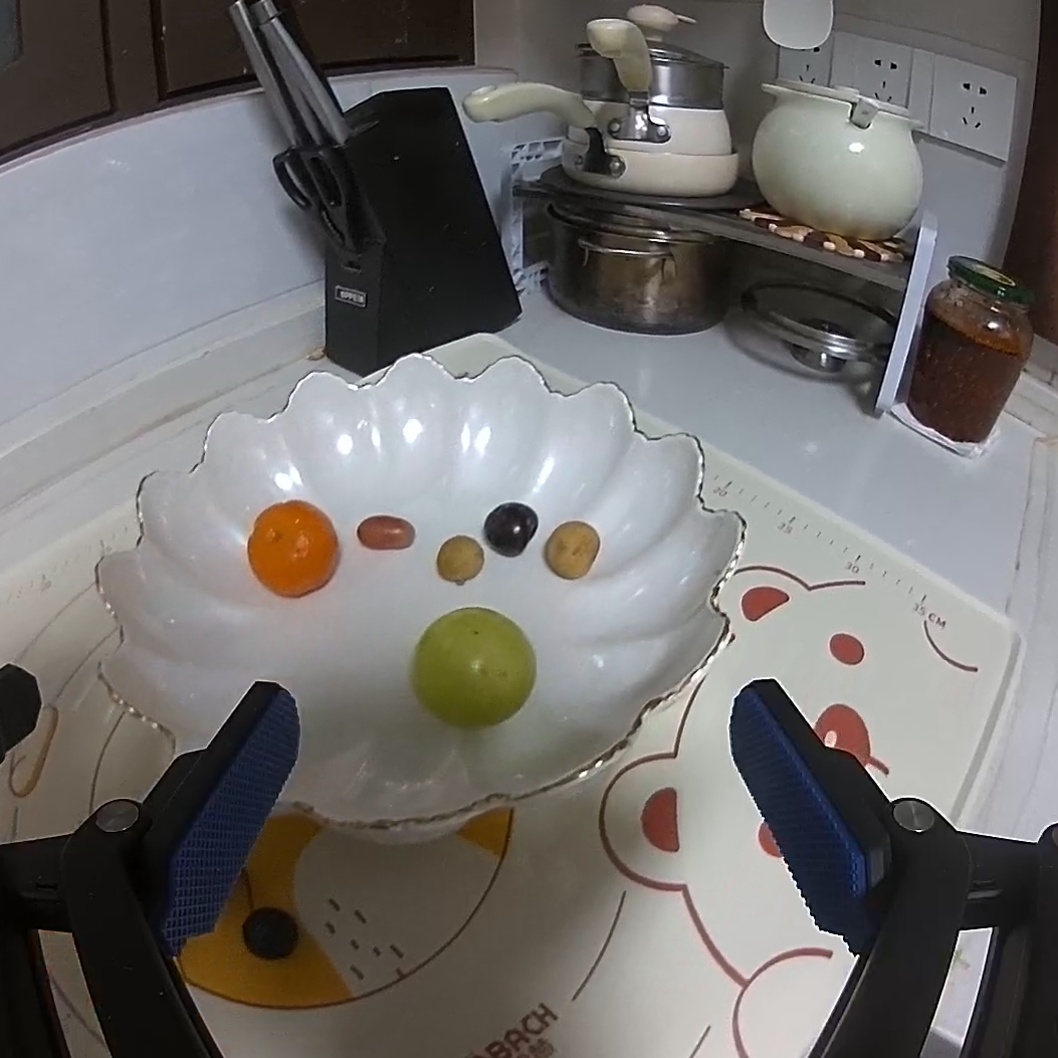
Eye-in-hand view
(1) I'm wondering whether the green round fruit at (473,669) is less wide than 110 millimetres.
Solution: yes
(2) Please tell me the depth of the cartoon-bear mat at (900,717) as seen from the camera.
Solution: Roughly 24.7 centimetres from the viewpoint.
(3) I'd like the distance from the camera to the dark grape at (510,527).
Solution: Its depth is about 31.6 centimetres.
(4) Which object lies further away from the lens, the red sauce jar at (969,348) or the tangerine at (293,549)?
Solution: The red sauce jar, I'd say.
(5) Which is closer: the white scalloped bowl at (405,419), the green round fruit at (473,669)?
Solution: The green round fruit is in front.
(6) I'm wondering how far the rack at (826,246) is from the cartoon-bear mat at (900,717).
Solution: 35.5 centimetres
